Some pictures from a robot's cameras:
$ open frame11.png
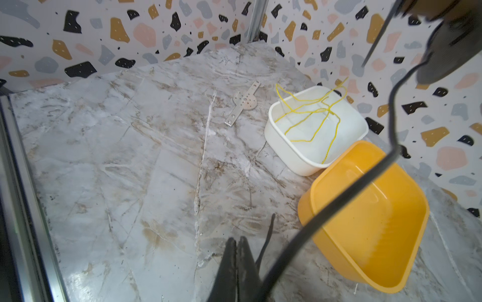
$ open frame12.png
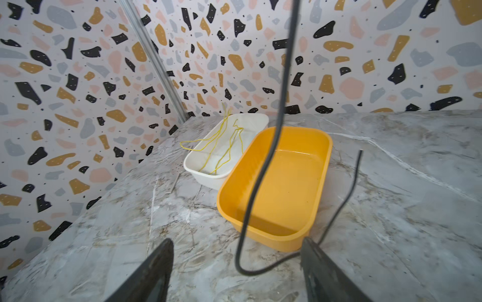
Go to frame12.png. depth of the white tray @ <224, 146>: 529 millimetres
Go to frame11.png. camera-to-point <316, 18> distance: 514 millimetres
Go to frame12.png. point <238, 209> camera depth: 341 millimetres
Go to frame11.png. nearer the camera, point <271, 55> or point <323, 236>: point <323, 236>
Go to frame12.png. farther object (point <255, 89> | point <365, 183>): point <255, 89>
